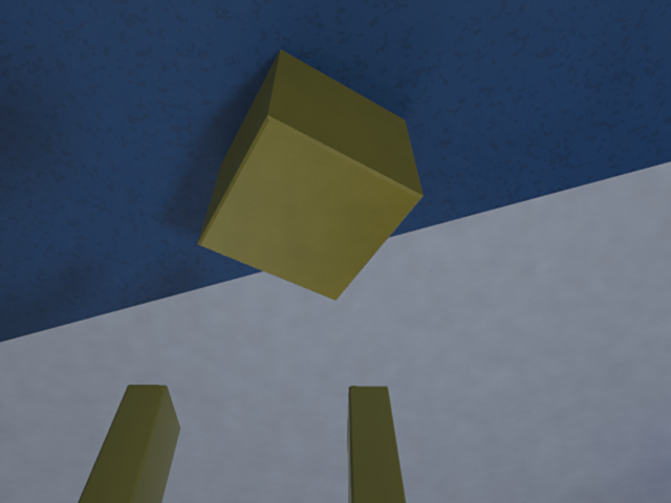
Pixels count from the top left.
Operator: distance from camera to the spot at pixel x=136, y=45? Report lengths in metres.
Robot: The depth is 0.21 metres.
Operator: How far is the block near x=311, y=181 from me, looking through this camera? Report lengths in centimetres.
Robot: 18 centimetres, roughly.
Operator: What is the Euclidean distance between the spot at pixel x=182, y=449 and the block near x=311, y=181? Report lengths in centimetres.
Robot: The distance is about 210 centimetres.
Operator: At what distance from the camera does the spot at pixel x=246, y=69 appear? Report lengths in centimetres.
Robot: About 22 centimetres.
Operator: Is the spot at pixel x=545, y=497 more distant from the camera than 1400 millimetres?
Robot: Yes.
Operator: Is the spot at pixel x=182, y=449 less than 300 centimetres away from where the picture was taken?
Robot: Yes.
